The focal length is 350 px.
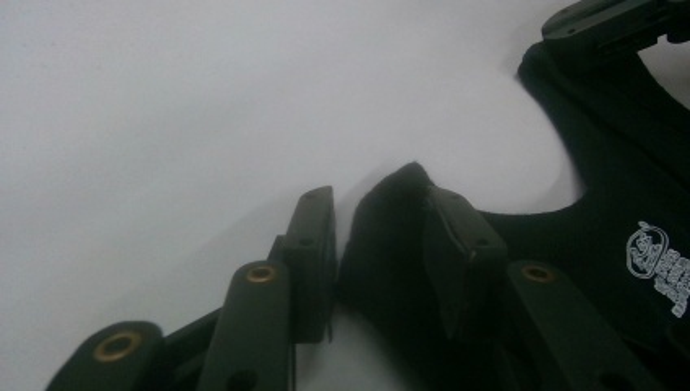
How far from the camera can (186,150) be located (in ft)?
0.38

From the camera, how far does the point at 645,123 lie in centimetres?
14.8

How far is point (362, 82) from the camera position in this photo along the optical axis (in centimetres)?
14.9

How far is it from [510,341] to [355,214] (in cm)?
5.0

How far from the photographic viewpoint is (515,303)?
0.06 metres

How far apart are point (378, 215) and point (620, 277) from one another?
0.236ft

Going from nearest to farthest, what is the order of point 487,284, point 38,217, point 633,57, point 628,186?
point 487,284 → point 38,217 → point 628,186 → point 633,57

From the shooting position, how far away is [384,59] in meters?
0.16

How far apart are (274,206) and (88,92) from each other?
0.08m

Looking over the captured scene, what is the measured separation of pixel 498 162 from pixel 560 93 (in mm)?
64

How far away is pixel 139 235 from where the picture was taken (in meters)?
0.10

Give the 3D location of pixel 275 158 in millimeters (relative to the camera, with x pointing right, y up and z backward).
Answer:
(-23, 12, -121)

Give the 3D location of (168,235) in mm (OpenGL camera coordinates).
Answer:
(-50, -12, -101)

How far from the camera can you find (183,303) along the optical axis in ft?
0.30

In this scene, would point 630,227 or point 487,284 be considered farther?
point 630,227

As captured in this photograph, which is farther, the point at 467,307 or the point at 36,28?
the point at 36,28

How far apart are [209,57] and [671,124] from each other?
0.20 meters

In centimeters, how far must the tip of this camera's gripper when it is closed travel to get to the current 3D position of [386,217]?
1.2

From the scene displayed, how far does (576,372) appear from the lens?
4.8 centimetres

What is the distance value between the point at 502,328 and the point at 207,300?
0.235 feet

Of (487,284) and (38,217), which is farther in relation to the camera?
(38,217)

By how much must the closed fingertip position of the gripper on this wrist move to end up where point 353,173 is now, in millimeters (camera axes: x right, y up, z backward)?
(-7, 14, -6)

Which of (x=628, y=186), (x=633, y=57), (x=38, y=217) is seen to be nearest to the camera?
(x=38, y=217)

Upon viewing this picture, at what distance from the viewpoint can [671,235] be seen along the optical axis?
109mm

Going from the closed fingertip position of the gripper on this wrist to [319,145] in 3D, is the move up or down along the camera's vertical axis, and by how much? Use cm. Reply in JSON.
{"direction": "up", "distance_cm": 2.4}

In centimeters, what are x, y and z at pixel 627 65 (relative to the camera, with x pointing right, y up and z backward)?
(13.1, 5.9, -16.2)

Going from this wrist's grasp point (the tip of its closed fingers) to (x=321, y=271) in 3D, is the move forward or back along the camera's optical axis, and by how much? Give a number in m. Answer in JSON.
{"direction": "back", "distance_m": 0.037}
